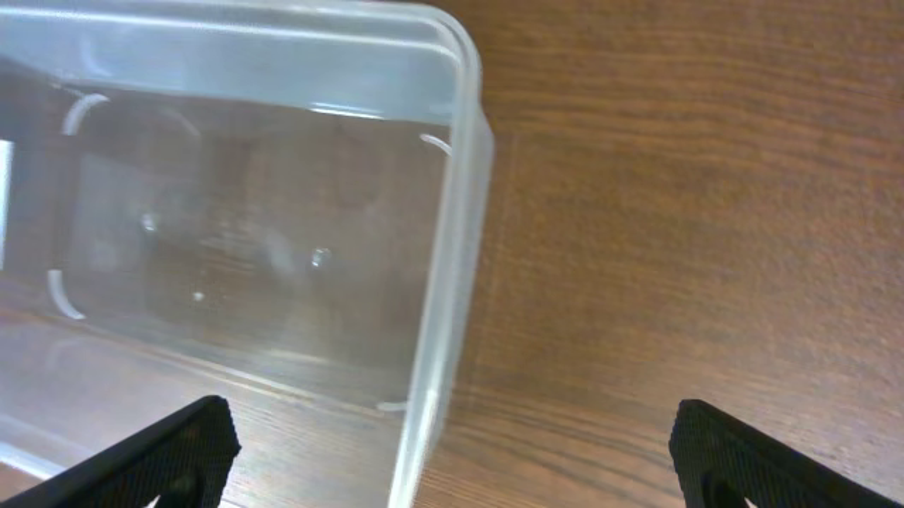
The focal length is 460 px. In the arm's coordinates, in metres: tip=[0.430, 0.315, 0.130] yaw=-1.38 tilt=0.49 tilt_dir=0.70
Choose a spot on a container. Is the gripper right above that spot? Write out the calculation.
Container: pixel (246, 141)
Spot straight below the gripper: (520, 320)
Gap right in the picture ≈ -0.162 m
Gap up in the picture ≈ 0.100 m
Picture right, in the arm's axes = (cos(yaw), sin(yaw)) = (cos(-1.38), sin(-1.38)) = (0.190, -0.982)
Picture up, in the arm's axes = (-sin(yaw), cos(yaw)) = (0.982, 0.190)
Move = gap right * picture right + gap up * picture up = -0.162 * (0.190, -0.982) + 0.100 * (0.982, 0.190) = (0.067, 0.178) m
New position = tip + move = (0.430, 0.315) + (0.067, 0.178) = (0.497, 0.493) m
Length of the move = sqrt(0.067^2 + 0.178^2) = 0.190 m
Lined up (within 0.02 m)? 0.190 >= 0.02, so no
